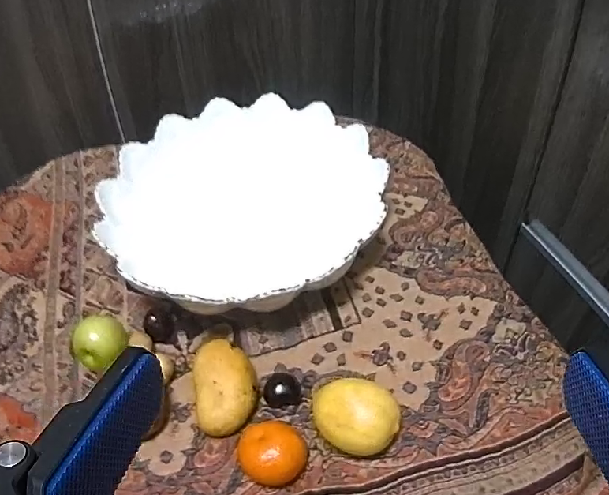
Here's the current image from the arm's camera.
| the surface at column 250, row 184 depth | 53.6 centimeters. |
| depth margin the surface at column 491, row 253 over the surface at column 273, row 174 | 11.0 centimeters. |
| distance from camera to the surface at column 38, row 232 | 50.6 centimeters. |
| depth of the surface at column 411, row 320 | 41.1 centimeters. |
| the surface at column 267, row 384 distance from viewpoint | 36.8 centimeters. |
| the surface at column 491, row 253 ↔ the surface at column 273, row 174 distance | 33.0 centimeters. |
